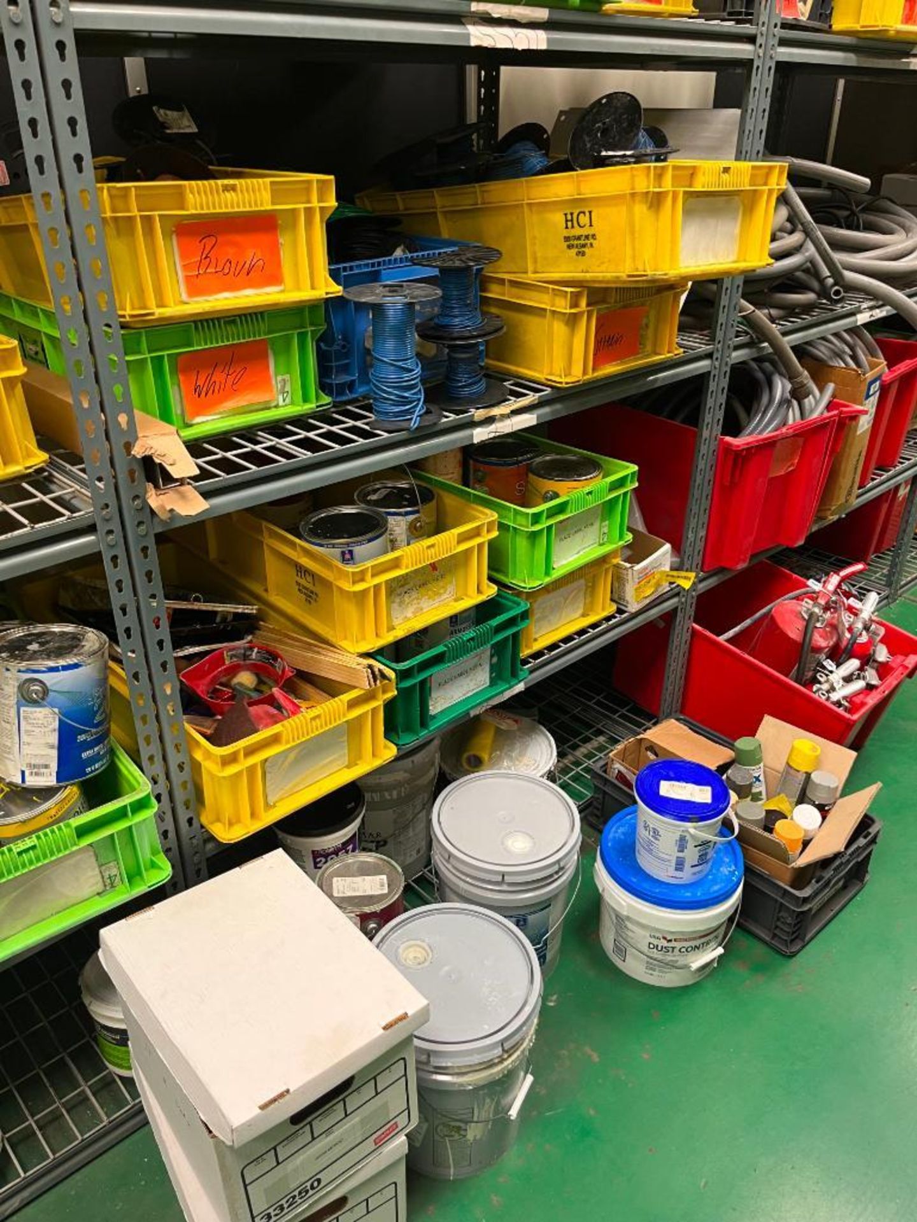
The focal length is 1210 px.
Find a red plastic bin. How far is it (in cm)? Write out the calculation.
Position in the image: (741, 477)
Edges: (550, 433), (822, 491)
Apparent size = √((822 − 550)² + (491 − 433)²) = 278 px
Real size ≈ 62.5 cm
Distance from the camera = focal length × real size / apparent size = 1210 × 62.5 / 278 = 272.0 cm
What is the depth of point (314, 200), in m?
1.822
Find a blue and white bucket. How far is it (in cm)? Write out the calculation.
Position in the image: (664, 911)
Edges: (599, 847), (717, 962)
Apparent size = √((717 − 599)² + (962 − 847)²) = 165 px
Real size ≈ 31.0 cm
Distance from the camera = focal length × real size / apparent size = 1210 × 31.0 / 165 = 227.3 cm
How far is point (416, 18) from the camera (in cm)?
180.2
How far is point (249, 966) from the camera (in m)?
1.765
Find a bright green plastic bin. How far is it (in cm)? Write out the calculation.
Position in the image: (555, 523)
Edges: (489, 548), (636, 484)
Apparent size = √((636 − 489)² + (548 − 484)²) = 160 px
Real size ≈ 30.9 cm
Distance from the camera = focal length × real size / apparent size = 1210 × 30.9 / 160 = 233.7 cm
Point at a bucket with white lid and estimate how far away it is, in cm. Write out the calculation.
Position in the image: (466, 1034)
Edges: (463, 904), (469, 1176)
Apparent size = √((469 − 463)² + (1176 − 904)²) = 272 px
Real size ≈ 44.3 cm
Distance from the camera = focal length × real size / apparent size = 1210 × 44.3 / 272 = 197.1 cm
